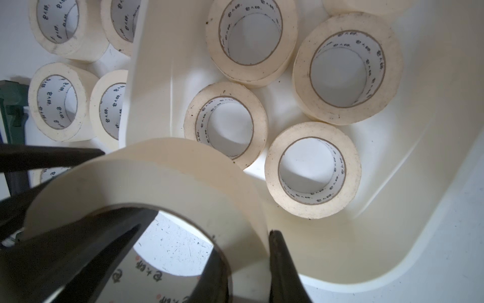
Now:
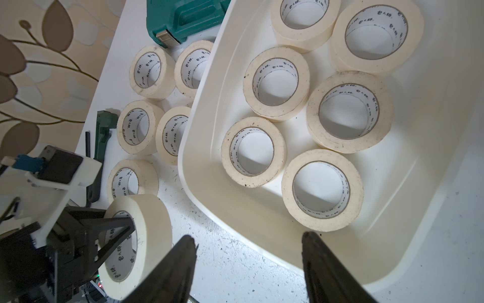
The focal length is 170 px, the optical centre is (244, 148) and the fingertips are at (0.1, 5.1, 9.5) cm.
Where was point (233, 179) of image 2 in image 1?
[204, 166]
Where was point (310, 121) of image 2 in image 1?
[298, 85]
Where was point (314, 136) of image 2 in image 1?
[304, 105]
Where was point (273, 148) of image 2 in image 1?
[252, 123]
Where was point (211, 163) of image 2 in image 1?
[174, 146]
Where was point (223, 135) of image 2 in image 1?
[185, 109]
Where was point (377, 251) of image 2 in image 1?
[376, 237]
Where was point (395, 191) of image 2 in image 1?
[394, 166]
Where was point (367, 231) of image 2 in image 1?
[361, 211]
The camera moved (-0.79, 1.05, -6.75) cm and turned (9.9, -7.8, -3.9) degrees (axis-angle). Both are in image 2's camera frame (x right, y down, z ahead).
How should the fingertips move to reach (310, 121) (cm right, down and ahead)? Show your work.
Same point in image 1: (298, 85)
Lens distortion: small
Corrected for the turn = (298, 85) rotated by (-9.9, 7.8, 3.9) degrees = (325, 119)
Parallax in x = 325 - 310 = 15 px
Pixels from centre = 325 - 244 = 81 px
Depth = (focal length * move right - pixels from centre * move ahead) / parallax = (170 * (-0.79) - 81 * (-6.75)) / 15 = (-134.3 - (-546.75)) / 15 = 412.45 / 15 = 27.5 cm
Right of the camera ~ 10.7 cm
Down from the camera ~ -4.2 cm
From the fingertips = (right, down, depth) - fingertips = (10.7, -4.2, 27.5) - (0.1, 5.1, 9.5) = (10.6, -9.3, 18.0) cm
Is that point where the fingertips would close? no
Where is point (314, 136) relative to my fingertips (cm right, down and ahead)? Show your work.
Same point in image 1: (304, 105)
Lens distortion: small
Corrected for the turn = (304, 105) rotated by (-9.9, 7.8, 3.9) degrees = (331, 139)
Parallax in x = 331 - 314 = 17 px
Pixels from centre = 331 - 244 = 87 px
Depth = (focal length * move right - pixels from centre * move ahead) / parallax = (170 * (-0.79) - 87 * (-6.75)) / 17 = (-134.3 - (-587.25)) / 17 = 452.95 / 17 = 26.6 cm
Right of the camera ~ 11.1 cm
Down from the camera ~ -1.8 cm
From the fingertips = (right, down, depth) - fingertips = (11.1, -1.8, 26.6) - (0.1, 5.1, 9.5) = (11.0, -6.9, 17.1) cm
Is that point where the fingertips would close? no
